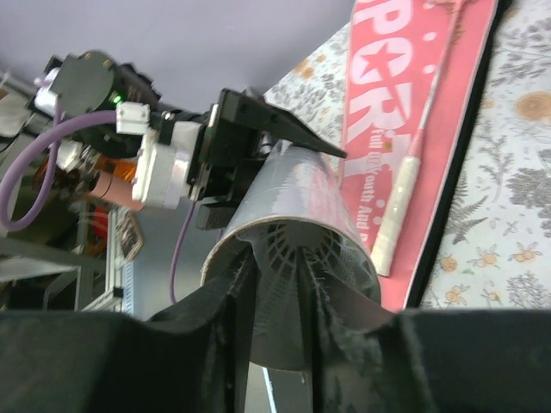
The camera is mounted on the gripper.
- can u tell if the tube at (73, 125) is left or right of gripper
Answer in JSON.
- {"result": "left"}
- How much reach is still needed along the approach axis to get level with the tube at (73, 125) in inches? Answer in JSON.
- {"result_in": 4}
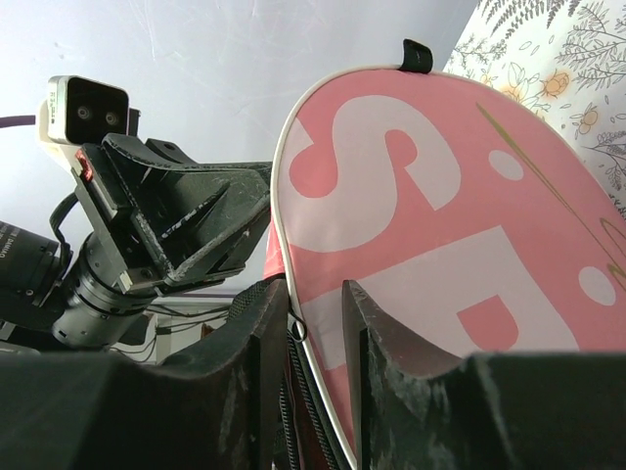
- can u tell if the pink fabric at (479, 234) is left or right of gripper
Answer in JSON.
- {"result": "right"}
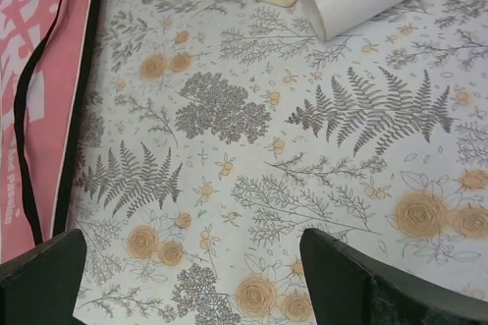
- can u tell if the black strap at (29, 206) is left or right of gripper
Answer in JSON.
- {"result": "left"}
